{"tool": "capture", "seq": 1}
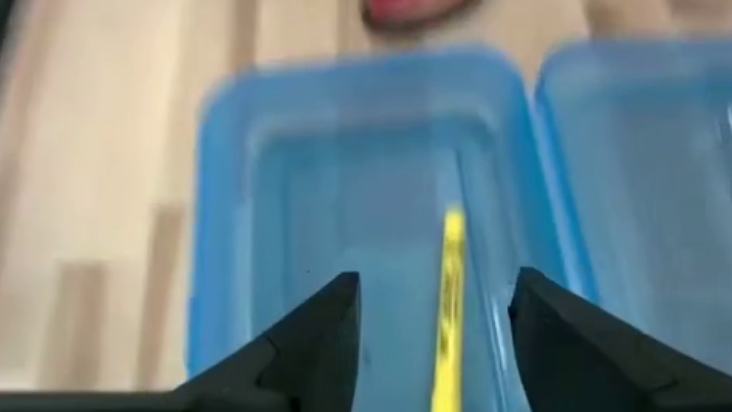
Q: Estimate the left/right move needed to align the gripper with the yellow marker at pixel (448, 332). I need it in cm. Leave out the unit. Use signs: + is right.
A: 1.3
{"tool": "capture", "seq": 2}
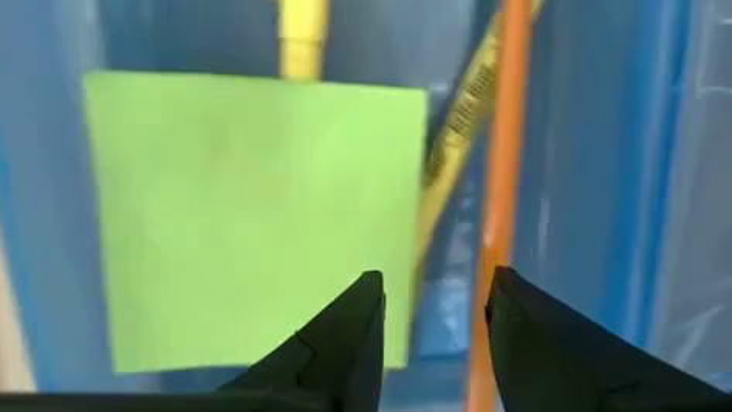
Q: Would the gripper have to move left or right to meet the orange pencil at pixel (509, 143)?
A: right
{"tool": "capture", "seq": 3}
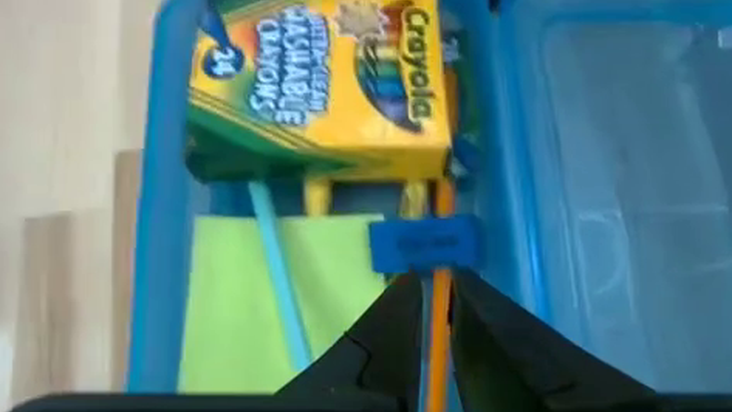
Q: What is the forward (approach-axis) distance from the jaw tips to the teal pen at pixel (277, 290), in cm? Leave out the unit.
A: 7.0
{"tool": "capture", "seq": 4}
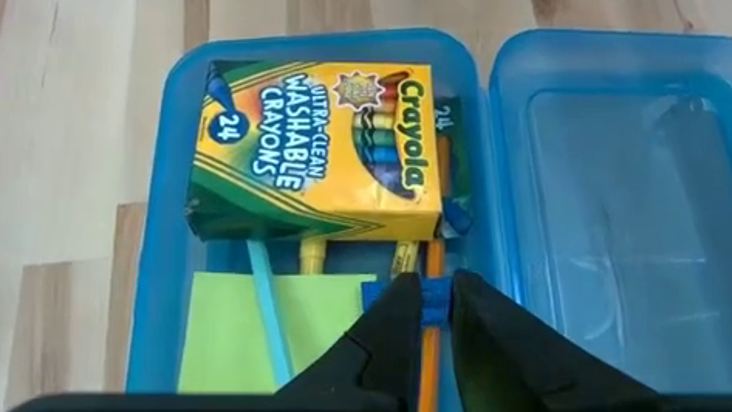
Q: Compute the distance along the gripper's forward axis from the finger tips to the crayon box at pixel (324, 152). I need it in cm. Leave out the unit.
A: 9.0
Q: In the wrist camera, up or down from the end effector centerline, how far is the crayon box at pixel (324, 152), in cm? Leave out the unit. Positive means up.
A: 0.8
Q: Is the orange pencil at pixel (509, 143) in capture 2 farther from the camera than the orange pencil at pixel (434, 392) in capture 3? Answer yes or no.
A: No.
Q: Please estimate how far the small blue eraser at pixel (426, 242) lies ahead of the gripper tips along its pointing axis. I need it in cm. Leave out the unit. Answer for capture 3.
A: 8.0
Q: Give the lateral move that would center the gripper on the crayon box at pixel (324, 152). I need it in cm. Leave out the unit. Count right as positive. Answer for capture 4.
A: -3.6
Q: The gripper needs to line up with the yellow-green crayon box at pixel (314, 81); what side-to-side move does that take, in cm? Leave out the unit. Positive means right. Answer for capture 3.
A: -3.8
